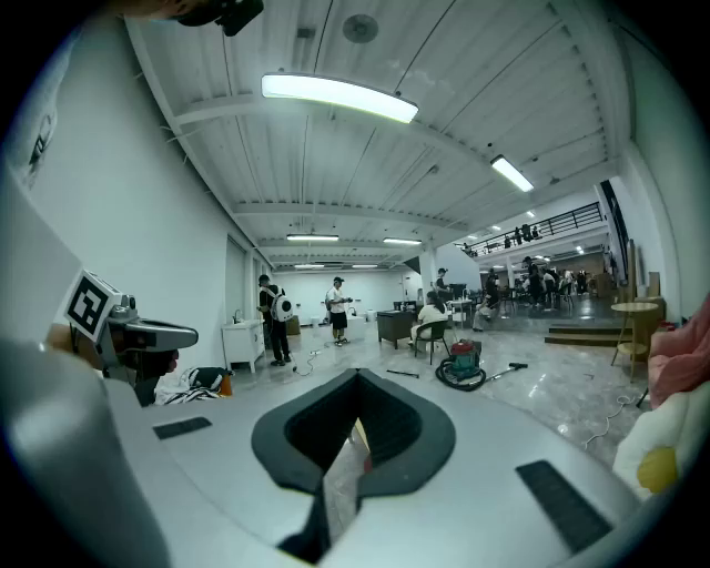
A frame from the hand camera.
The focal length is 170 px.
Guess how far point (425,323) is from the lens.
[A] 2.46 m
[B] 1.53 m
A
What's the depth to point (357,275)?
[A] 5.70 m
[B] 2.04 m
[C] 3.41 m
[D] 1.22 m
A
the depth at point (442,245)?
[A] 4.87 m
[B] 2.59 m
[C] 9.19 m
A
Measure the straight-line distance from point (425,323) to point (357,275).
[A] 3.53 m
[B] 2.36 m
[C] 5.29 m
A
Estimate the distance between the camera and point (377,292).
[A] 1.22 m
[B] 5.88 m
[C] 2.68 m
B
Which sits further from the lens, point (468,362) or point (407,184)?
[A] point (407,184)
[B] point (468,362)
A
In the actual world, point (407,184) is how far from point (377,292)?
[A] 3.90 m
[B] 2.09 m
A
